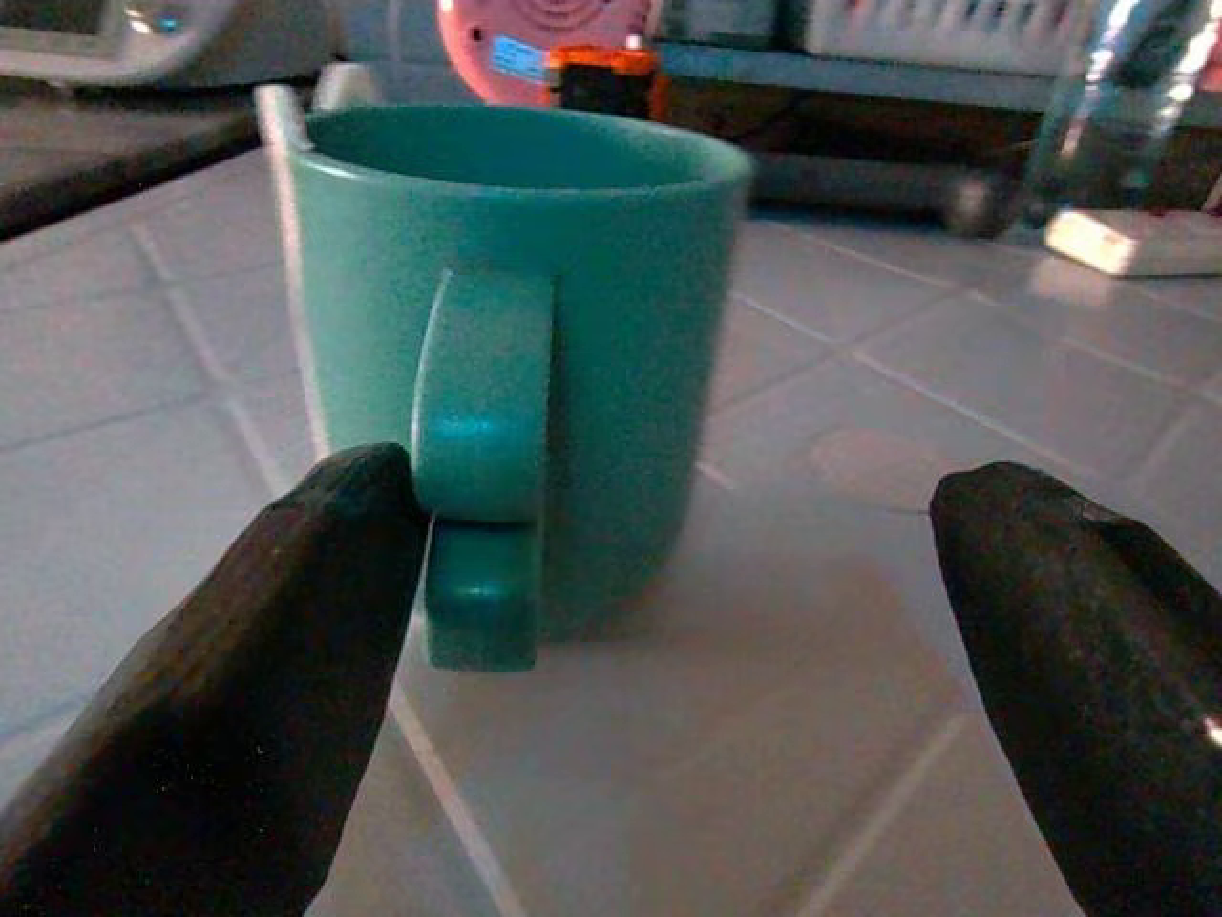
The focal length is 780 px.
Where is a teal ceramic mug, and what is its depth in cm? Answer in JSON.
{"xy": [506, 272], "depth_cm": 10.1}
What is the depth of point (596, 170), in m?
0.17
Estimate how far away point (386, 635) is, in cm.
8.4
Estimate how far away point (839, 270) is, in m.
0.38
